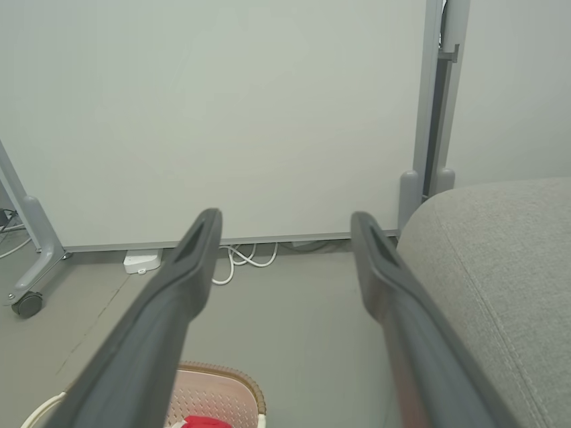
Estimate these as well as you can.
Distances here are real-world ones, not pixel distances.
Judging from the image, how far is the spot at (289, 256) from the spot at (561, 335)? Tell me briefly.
Straight line: 70 centimeters.

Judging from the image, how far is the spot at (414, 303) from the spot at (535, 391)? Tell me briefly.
Straight line: 23 centimeters.

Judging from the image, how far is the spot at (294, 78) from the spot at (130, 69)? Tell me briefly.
Straight line: 34 centimeters.

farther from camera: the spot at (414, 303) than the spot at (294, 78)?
No

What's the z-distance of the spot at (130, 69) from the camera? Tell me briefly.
Its depth is about 66 centimeters.

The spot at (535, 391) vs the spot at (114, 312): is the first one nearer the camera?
Yes

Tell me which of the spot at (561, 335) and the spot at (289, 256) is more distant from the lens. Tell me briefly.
The farther one is the spot at (289, 256).

